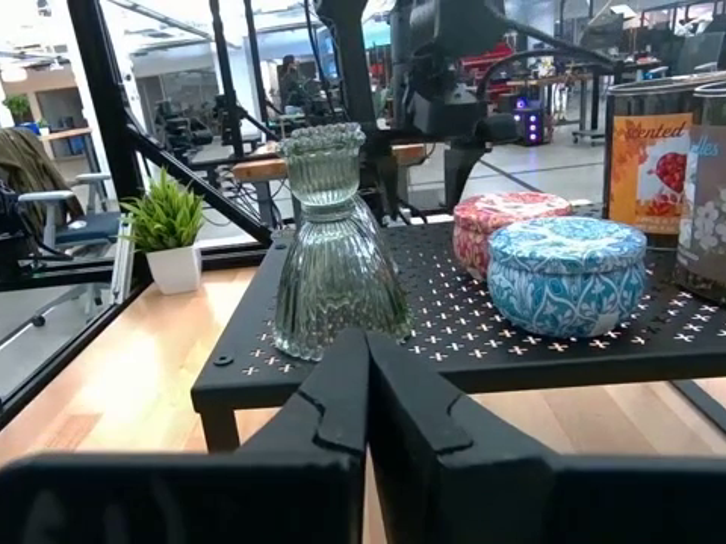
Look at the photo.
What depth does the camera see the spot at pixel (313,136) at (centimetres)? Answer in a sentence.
The distance between the lens and the spot at pixel (313,136) is 20.3cm.
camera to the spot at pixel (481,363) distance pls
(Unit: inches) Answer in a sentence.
The camera is separated from the spot at pixel (481,363) by 7.7in.
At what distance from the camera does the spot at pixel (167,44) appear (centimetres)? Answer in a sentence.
The spot at pixel (167,44) lies at roughly 334.1cm from the camera.
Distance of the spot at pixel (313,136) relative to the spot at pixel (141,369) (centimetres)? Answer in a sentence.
The distance of the spot at pixel (141,369) from the spot at pixel (313,136) is about 37.5cm.
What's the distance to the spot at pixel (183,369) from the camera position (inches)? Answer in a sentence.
The spot at pixel (183,369) appears at a camera distance of 18.5in.
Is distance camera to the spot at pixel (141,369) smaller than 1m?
yes
